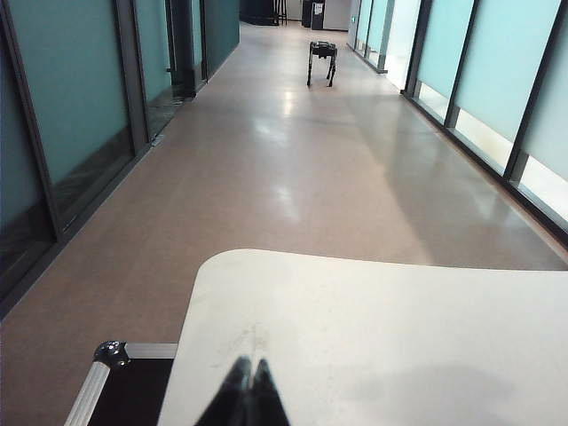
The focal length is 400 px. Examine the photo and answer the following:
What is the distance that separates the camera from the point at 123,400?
0.533 meters

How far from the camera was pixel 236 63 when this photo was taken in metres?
5.668

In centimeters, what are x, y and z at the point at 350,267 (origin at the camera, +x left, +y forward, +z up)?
(-5.9, 40.8, -5.4)

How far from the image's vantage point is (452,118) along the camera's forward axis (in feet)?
11.205

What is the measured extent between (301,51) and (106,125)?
490.1cm

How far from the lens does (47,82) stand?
5.290 ft

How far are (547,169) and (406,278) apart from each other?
2.306 m

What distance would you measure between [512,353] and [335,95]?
14.728ft

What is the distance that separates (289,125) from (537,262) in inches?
86.61

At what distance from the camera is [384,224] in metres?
2.073

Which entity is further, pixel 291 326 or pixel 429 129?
pixel 429 129

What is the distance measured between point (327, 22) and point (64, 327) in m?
7.549

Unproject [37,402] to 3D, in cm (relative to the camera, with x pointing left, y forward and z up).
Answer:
(69.2, 109.8, -51.4)

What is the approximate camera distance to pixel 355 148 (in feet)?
10.015

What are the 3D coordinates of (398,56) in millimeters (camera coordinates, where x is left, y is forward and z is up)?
(-1360, 5169, 2016)

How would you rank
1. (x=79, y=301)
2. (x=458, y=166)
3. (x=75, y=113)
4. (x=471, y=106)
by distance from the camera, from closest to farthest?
(x=79, y=301) → (x=75, y=113) → (x=458, y=166) → (x=471, y=106)

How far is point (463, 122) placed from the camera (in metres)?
3.274

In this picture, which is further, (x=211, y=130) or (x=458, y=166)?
(x=211, y=130)

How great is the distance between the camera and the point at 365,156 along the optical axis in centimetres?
291.3

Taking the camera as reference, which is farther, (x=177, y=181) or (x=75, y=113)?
(x=177, y=181)

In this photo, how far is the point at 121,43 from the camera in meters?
2.237

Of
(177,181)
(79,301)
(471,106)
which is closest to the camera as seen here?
(79,301)

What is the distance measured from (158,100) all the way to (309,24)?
549.6 centimetres
